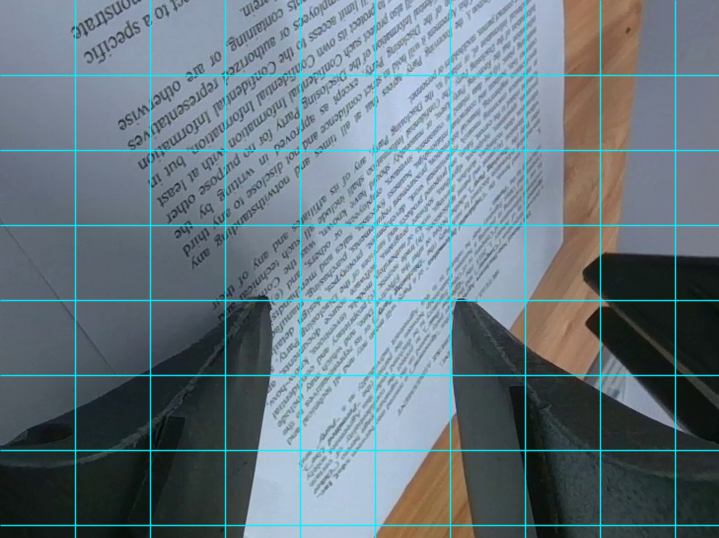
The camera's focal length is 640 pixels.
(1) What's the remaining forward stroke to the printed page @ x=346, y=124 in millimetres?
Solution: Counting only the direction the gripper points, the printed page @ x=346, y=124 is ahead of the jaw tips by 41 mm.
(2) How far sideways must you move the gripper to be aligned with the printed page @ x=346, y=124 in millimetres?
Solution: Centering the tool tip on the printed page @ x=346, y=124 calls for a sideways translation of 4 mm left.
